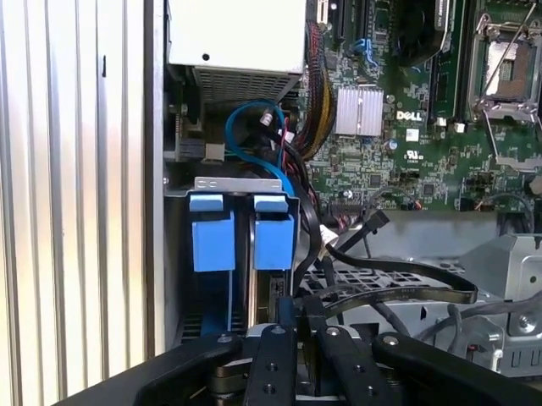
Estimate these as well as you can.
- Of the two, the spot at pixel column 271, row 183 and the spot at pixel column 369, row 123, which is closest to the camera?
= spot at pixel column 271, row 183
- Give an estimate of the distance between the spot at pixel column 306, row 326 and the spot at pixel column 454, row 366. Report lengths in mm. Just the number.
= 59
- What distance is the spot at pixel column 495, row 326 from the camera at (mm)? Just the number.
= 205
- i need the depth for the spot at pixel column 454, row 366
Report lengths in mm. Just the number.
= 94
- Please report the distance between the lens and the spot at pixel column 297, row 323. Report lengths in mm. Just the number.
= 150
